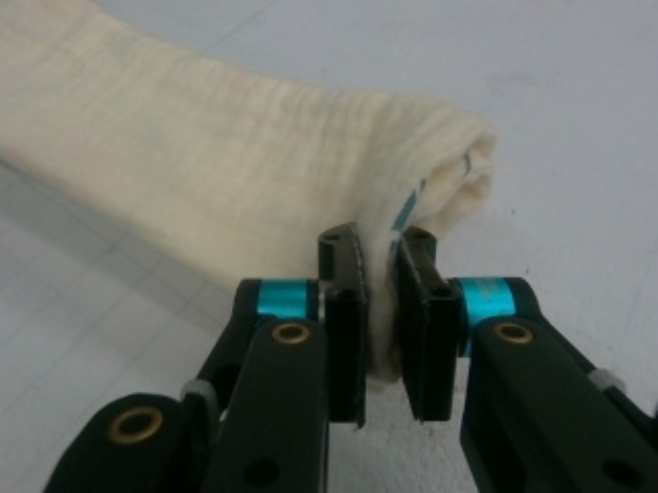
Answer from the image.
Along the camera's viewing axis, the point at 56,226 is 0.16m out.
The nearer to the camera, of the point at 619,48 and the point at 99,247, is the point at 99,247.
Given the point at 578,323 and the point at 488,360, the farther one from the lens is the point at 578,323.
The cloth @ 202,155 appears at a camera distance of 0.14m.
